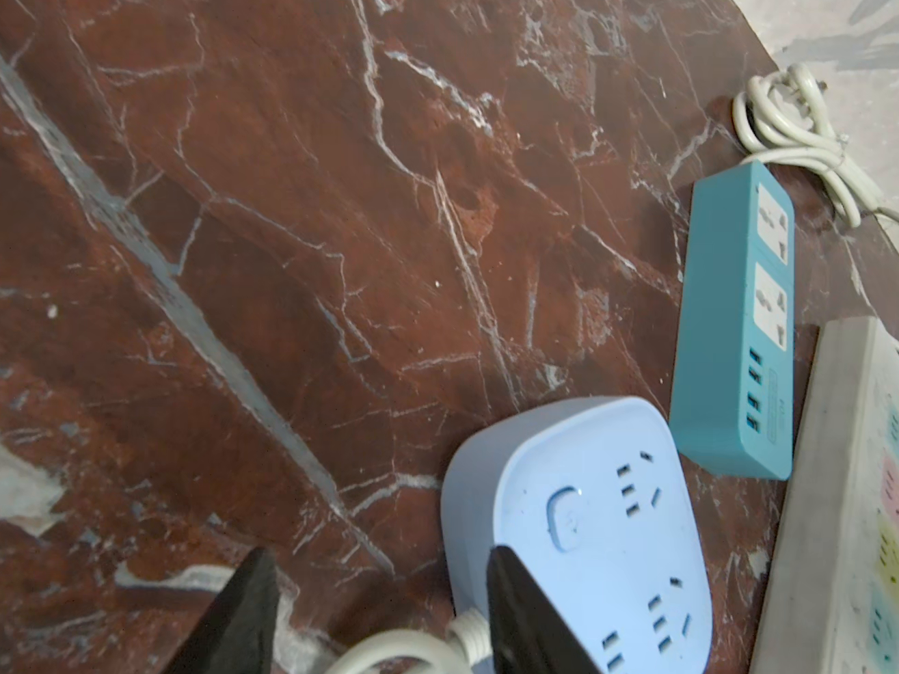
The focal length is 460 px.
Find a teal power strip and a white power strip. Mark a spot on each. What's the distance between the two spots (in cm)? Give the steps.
Teal power strip: pixel (733, 386), depth ~ 21.2 cm
White power strip: pixel (829, 651), depth ~ 21.3 cm
Offset in the image plane ~ 12.4 cm
Depth offset = 21.3 - 21.2 = 0.1 cm
Total distance = sqrt(offset in the image plane**2 + depth offset**2) = sqrt(12.4**2 + 0.1**2) = 12.4 cm
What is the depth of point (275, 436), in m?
0.13
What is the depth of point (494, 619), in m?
0.09
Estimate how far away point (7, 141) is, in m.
0.11
